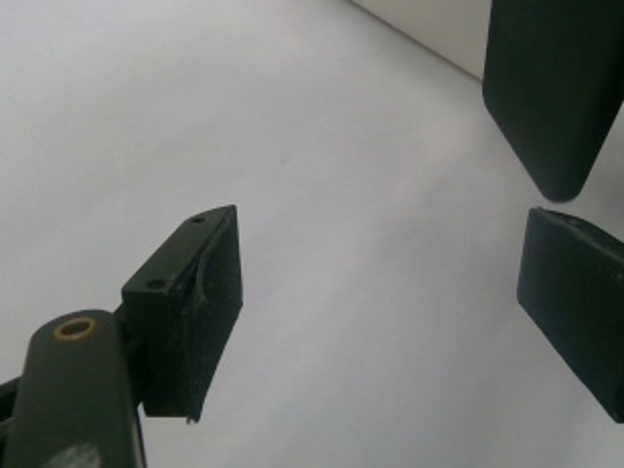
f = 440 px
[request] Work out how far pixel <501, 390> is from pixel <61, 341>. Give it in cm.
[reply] 20.3 cm
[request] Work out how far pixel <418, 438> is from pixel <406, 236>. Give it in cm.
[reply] 10.5 cm
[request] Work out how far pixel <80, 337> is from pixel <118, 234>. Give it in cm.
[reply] 16.3 cm
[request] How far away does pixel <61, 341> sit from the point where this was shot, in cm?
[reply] 6.8 cm
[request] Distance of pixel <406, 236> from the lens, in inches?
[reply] 9.7 in
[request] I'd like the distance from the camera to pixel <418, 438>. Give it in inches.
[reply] 7.6 in
